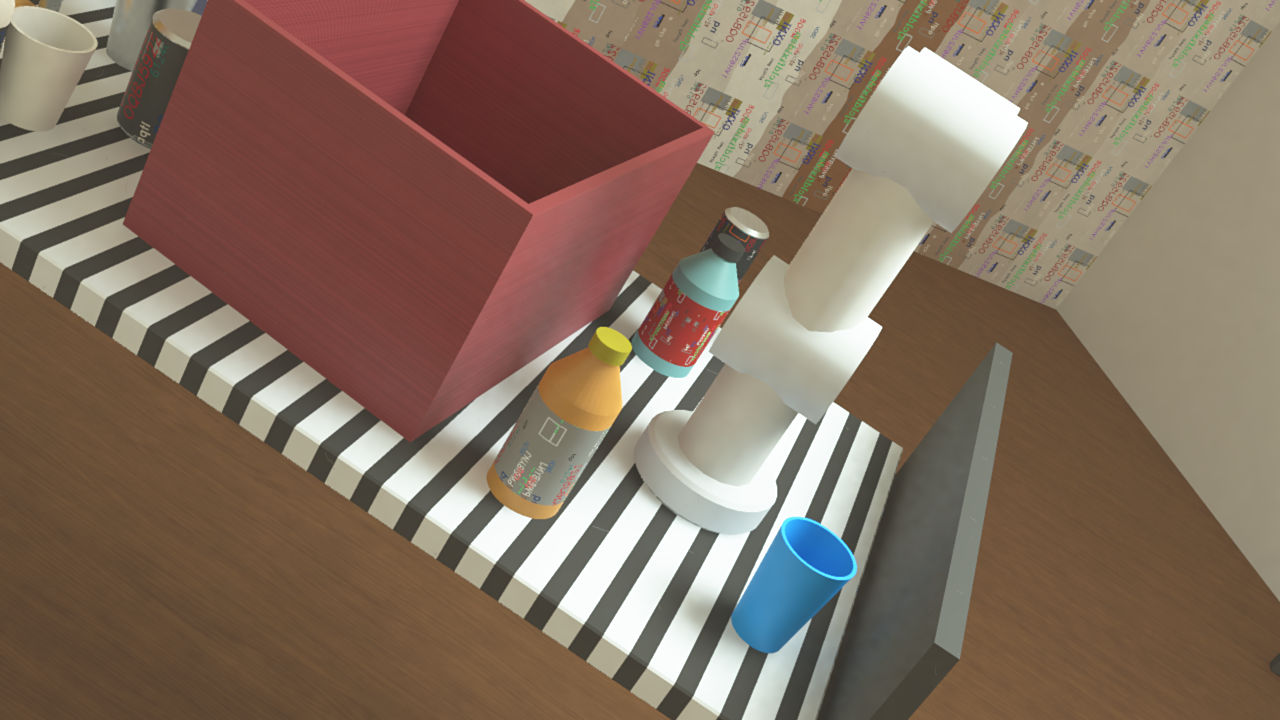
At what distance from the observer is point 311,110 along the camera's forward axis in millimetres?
1043

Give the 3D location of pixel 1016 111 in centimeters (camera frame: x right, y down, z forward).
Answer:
(35.4, -23.4, 132.5)

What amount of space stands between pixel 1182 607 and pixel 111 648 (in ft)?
8.959

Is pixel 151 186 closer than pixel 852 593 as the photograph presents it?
Yes

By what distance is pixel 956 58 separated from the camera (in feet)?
14.527

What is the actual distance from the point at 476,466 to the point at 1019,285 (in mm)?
4188

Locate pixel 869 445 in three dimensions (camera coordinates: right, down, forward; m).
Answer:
(0.244, 0.091, 1.498)

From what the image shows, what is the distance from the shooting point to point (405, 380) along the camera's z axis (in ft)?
3.551

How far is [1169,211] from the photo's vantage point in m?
4.763

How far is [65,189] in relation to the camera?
114.1 centimetres

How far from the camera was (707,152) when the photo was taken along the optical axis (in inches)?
175.37

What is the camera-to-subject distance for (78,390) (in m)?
2.206

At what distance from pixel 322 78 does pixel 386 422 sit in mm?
267

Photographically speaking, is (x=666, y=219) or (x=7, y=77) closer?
(x=7, y=77)

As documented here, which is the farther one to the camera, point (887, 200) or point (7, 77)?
point (7, 77)

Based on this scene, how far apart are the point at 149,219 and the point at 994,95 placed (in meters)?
0.770

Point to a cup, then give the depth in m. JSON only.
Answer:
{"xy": [41, 67], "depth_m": 1.146}

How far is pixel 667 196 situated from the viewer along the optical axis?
1349 mm
